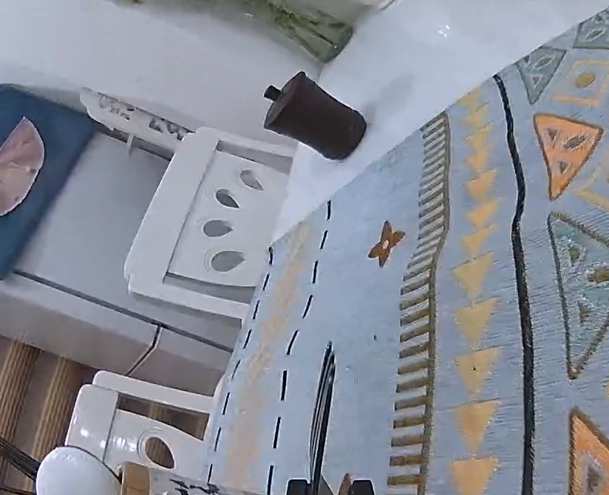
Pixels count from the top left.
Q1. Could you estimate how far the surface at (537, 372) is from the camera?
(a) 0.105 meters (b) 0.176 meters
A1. b

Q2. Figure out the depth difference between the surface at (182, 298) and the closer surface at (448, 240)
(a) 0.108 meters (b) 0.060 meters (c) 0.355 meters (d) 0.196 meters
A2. c

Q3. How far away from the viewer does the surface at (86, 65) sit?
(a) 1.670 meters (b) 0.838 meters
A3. b

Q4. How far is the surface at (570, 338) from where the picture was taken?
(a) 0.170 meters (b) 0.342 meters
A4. a

